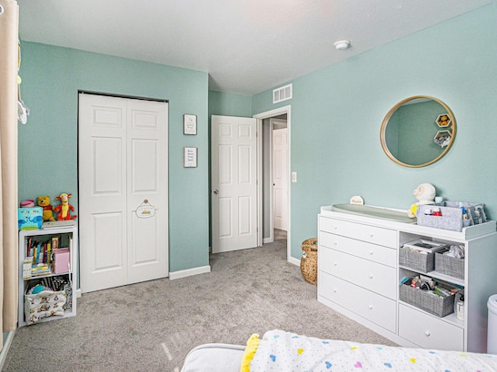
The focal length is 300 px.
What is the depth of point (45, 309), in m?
2.54
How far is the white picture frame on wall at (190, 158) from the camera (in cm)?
364.6
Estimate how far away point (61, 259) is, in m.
2.61
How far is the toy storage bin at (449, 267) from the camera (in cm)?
204.7
